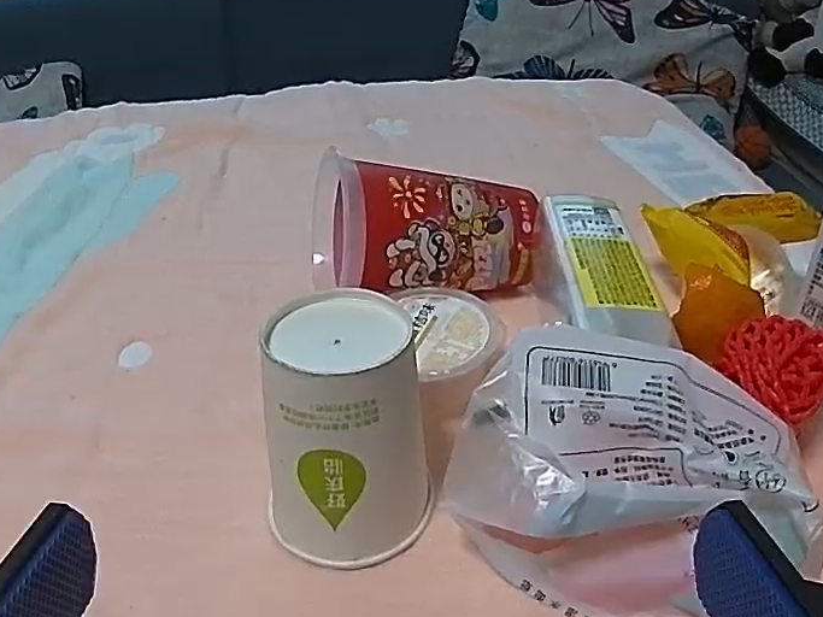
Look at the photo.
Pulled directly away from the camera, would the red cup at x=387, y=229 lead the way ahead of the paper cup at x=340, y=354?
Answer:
Yes.
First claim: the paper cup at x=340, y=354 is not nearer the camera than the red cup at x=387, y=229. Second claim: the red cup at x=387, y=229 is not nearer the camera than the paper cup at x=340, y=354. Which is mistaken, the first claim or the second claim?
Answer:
The first claim.
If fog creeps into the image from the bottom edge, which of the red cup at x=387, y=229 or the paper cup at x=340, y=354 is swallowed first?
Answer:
The paper cup.
